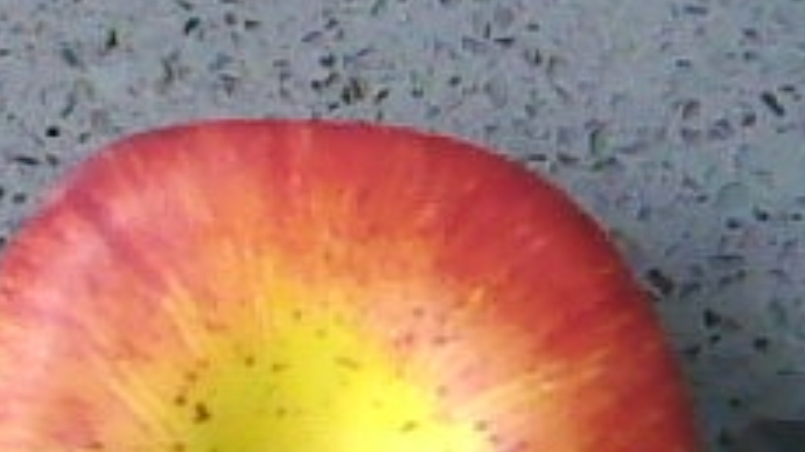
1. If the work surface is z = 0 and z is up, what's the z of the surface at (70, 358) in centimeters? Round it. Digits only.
6
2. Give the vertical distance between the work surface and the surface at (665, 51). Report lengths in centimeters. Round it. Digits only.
0
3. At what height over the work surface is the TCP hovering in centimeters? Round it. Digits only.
7
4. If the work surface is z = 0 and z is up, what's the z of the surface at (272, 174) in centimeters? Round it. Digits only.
6
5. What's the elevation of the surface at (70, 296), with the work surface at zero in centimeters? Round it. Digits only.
6
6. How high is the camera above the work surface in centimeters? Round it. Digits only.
19
